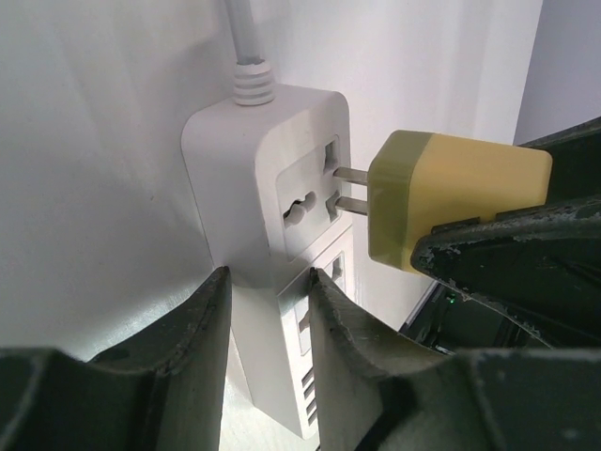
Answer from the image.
is the point at [105, 75] more distant from the lens than the point at [300, 66]
Yes or no? no
What's the front-to-back distance from the point at [17, 347] to the point at [373, 304], relative to the camera? [metres] Number only. 0.204
How far away does the point at [456, 244] sit from the point where this was shot? [metres] Number only. 0.109
Where along the depth axis is the point at [503, 336], counting from the camera? [metres] Number only. 0.389
How far away does the point at [235, 58] sit from the point where this was shot? [metres] Number only. 0.129
